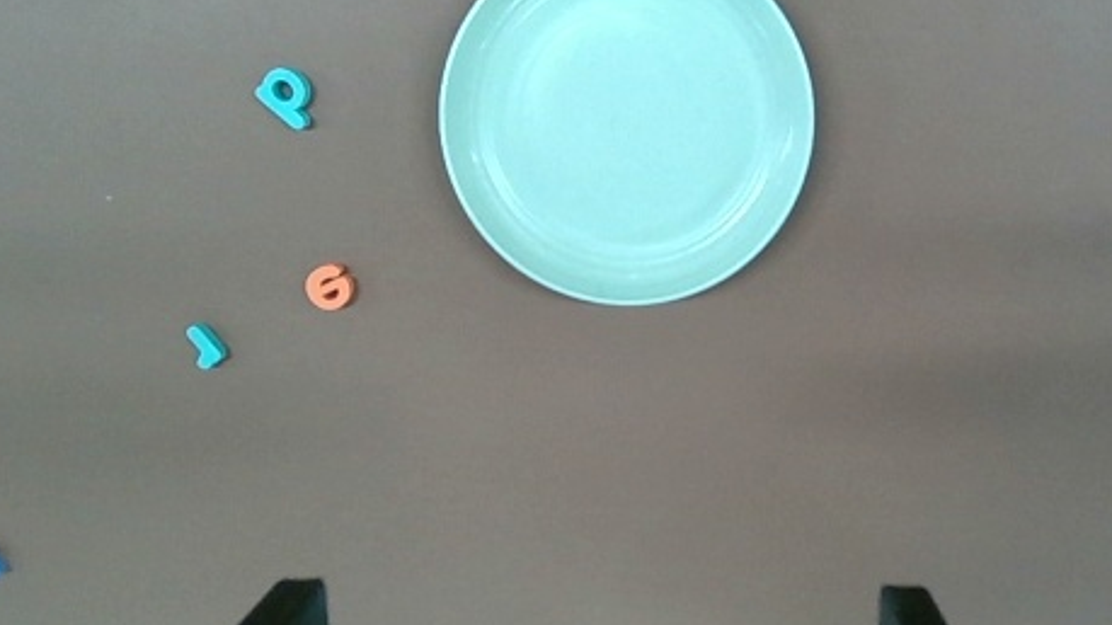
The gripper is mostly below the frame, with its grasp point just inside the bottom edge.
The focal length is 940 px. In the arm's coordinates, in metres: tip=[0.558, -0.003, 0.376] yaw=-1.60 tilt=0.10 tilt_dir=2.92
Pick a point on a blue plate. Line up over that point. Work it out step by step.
Blue plate: at (628, 105)
Spot straight below the gripper: (661, 232)
Gap right in the picture: about -0.017 m
Gap up in the picture: about 0.071 m
Picture right, in the arm's axes = (cos(yaw), sin(yaw)) = (cos(-1.60), sin(-1.60)) = (-0.029, -1.000)
Picture up, in the arm's axes = (-sin(yaw), cos(yaw)) = (1.000, -0.029)
Move = gap right * picture right + gap up * picture up = -0.017 * (-0.029, -1.000) + 0.071 * (1.000, -0.029) = (0.071, 0.015) m
New position = tip + move = (0.558, -0.003) + (0.071, 0.015) = (0.629, 0.012) m
Length of the move = sqrt(0.071^2 + 0.015^2) = 0.073 m
Lined up already (within 0.02 m)? 0.073 >= 0.02, so no
